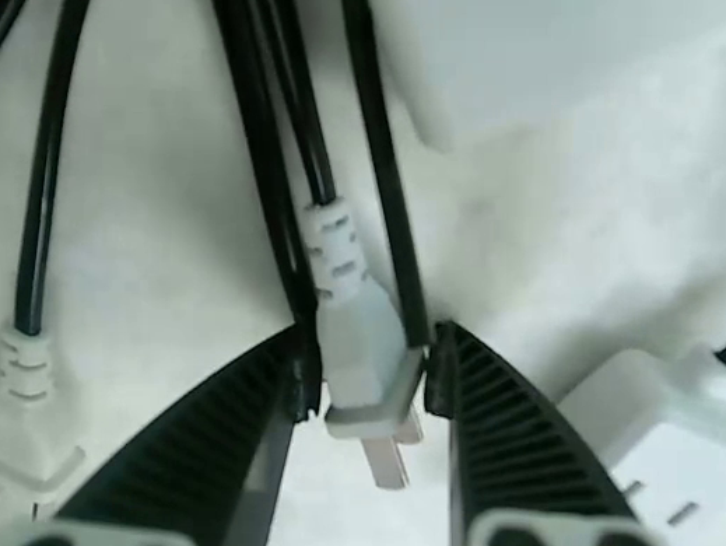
In camera coordinates, the bulkier white plug seen at x=658, y=440 has a depth of 11 cm.
In this image, the depth of pixel x=328, y=266 is roughly 10 cm.
The Euclidean distance from the white two-prong plug seen at x=363, y=350 to the bulkier white plug seen at x=658, y=440 measures 5 cm.
